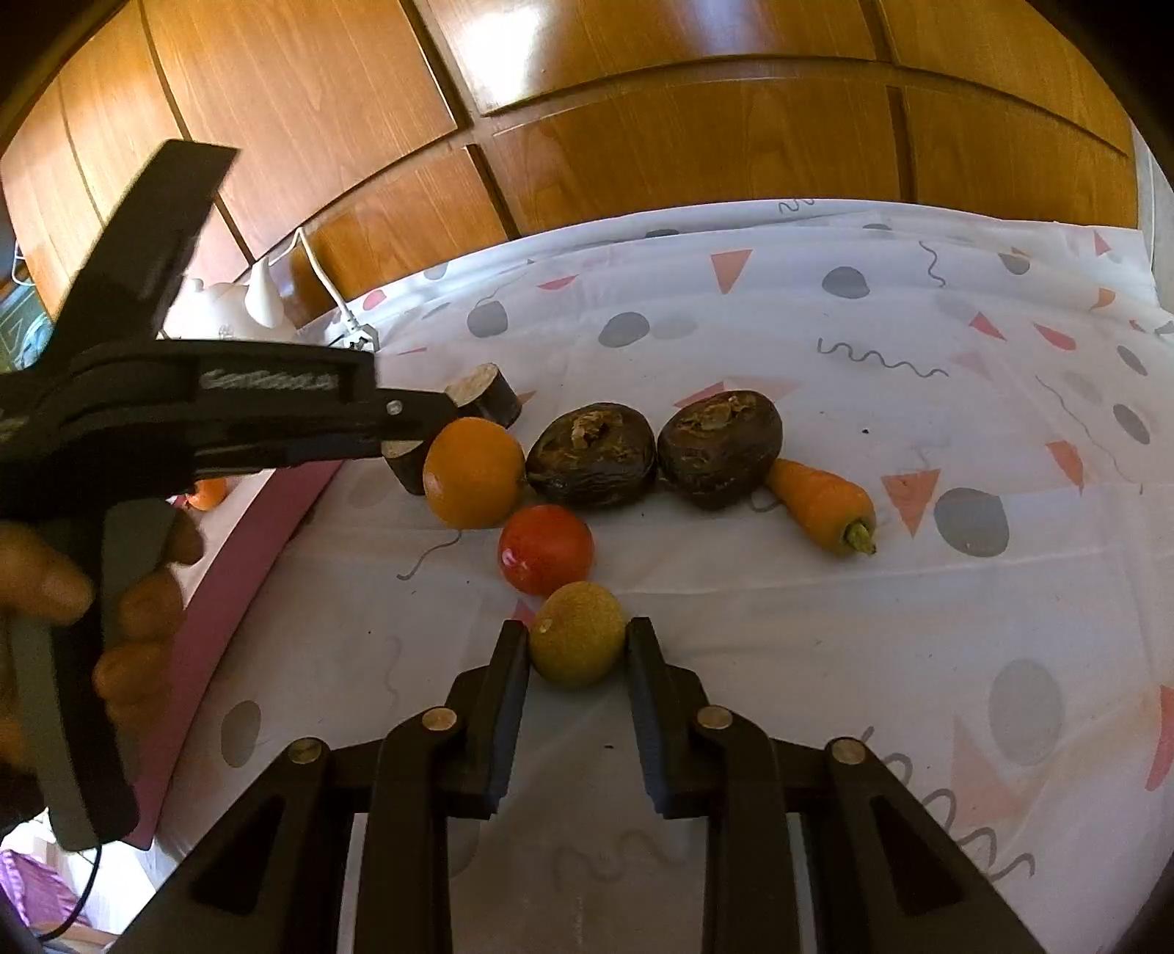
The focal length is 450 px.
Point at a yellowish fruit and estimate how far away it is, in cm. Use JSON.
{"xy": [577, 630], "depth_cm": 10.6}
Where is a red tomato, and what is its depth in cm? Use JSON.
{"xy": [544, 548], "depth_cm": 12.8}
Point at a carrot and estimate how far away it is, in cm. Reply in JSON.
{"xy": [833, 511], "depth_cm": 11.0}
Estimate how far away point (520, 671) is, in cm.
9.9
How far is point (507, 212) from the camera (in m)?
0.374
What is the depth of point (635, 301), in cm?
25.0
